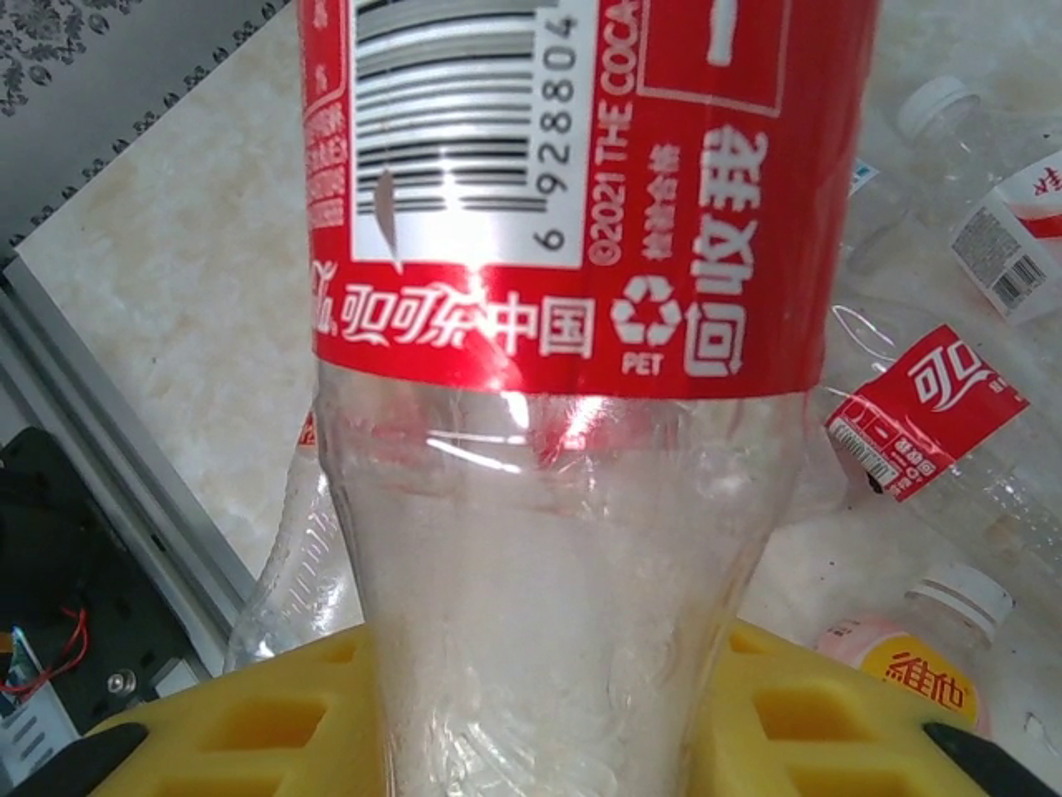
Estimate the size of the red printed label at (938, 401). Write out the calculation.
True size: about 6.1 cm
Opposite edges: (862, 462), (985, 364)
Apparent size = sqrt((985 - 862)^2 + (462 - 364)^2) = 157 px
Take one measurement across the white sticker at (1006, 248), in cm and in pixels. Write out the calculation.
True size: about 6.3 cm
Opposite edges: (1006, 180), (1006, 317)
Apparent size = 317 - 180 = 137 px
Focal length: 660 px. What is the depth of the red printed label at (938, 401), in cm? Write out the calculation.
Distance from the camera = focal length * true size / apparent size = 660 * 6.1 / 157 = 25.6 cm
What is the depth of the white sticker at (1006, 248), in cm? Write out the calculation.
Distance from the camera = focal length * true size / apparent size = 660 * 6.3 / 137 = 30.4 cm
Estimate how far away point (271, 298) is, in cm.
42.7
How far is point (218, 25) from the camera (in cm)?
56.6
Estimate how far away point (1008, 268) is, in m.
0.289
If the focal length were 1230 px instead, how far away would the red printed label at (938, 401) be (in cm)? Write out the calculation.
Distance from the camera = focal length * true size / apparent size = 1230 * 6.1 / 157 = 47.8 cm
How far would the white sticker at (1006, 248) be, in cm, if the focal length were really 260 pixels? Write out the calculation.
Distance from the camera = focal length * true size / apparent size = 260 * 6.3 / 137 = 12.0 cm
